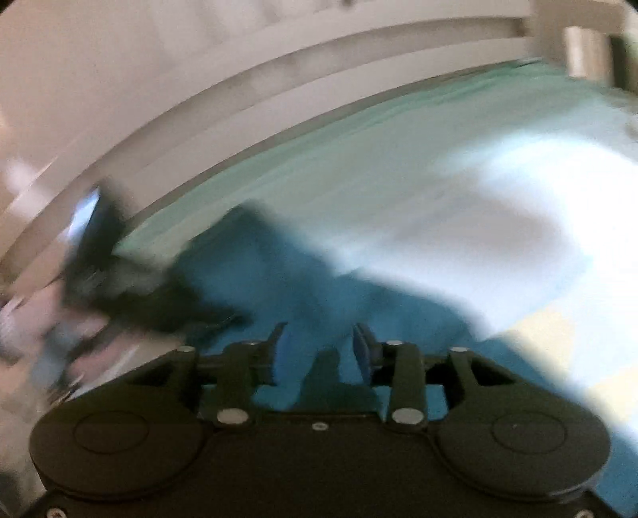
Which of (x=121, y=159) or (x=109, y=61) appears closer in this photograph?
(x=109, y=61)

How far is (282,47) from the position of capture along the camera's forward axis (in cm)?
46.6

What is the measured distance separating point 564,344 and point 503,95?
60.9 centimetres

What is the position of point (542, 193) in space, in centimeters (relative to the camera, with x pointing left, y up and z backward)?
(-24.4, 8.1, -26.5)

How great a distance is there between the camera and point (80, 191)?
1.596ft

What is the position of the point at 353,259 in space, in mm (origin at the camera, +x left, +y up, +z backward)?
(-28, 7, -296)

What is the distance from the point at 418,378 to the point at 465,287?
6.94 inches

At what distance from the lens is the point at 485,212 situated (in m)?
0.277

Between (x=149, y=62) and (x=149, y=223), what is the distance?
351 millimetres

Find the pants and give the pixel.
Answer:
[278, 271]

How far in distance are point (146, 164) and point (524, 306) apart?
66.4 centimetres

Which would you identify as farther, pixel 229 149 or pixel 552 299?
pixel 229 149

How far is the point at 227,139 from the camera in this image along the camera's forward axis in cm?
54.9

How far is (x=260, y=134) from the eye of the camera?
56.5 centimetres

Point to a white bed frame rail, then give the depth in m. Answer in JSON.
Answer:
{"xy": [239, 92], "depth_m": 0.499}

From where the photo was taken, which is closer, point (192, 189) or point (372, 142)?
point (372, 142)

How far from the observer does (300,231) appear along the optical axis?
0.363 meters

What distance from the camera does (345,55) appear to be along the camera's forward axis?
1.692 feet

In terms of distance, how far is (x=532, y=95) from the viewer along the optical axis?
47.6 centimetres
